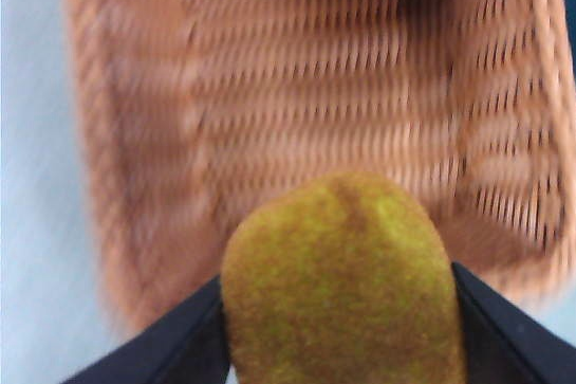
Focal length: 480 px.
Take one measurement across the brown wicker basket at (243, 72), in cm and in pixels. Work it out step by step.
True size ≈ 19.7 cm
Opposite edges: (81, 119), (574, 87)
Size in pixels = √((574 − 81)² + (119 − 87)²) = 494 px
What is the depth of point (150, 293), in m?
0.193
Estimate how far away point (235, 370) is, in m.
0.098
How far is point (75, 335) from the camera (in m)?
0.246
